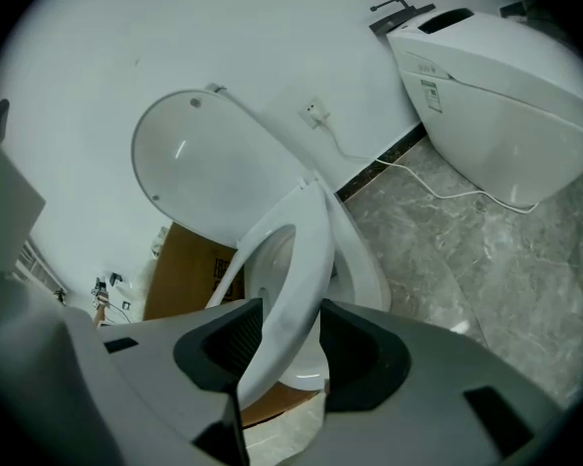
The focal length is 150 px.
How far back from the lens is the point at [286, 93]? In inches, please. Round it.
approx. 15 inches
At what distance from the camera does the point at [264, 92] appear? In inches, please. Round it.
approx. 14 inches
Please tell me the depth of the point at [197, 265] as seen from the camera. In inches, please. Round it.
approx. 18 inches
